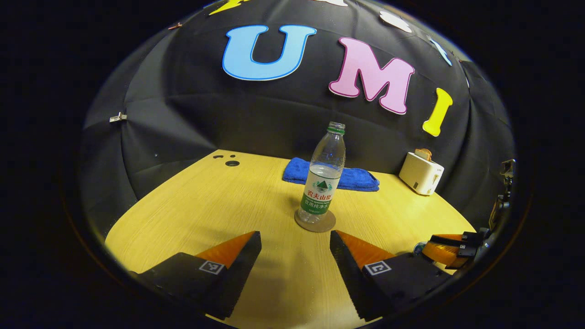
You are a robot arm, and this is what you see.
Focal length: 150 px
Which object, the wooden table at (205,205) or the folded blue towel at (361,178), has more distance to the camera? folded blue towel
Which is the more distant of the surface at (289,126) and the round coaster at (327,224)? surface at (289,126)
distance camera the surface at (367,252)
Use cm. 9.2
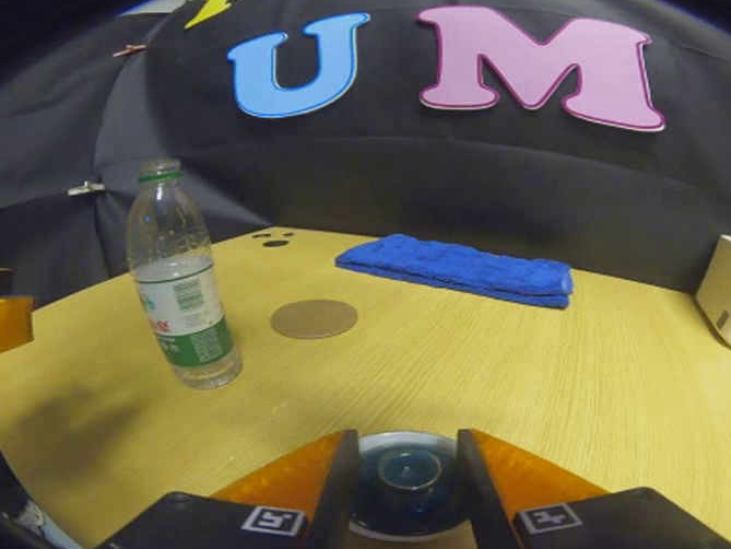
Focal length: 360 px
Which object, the folded blue towel at (456,269) or the bottle at (181,285), has more distance to the camera? folded blue towel
Which is the more distant of the surface at (513,268) and the surface at (692,366)? surface at (513,268)
distance camera the round brown coaster at (315,317)
Use cm. 40.4
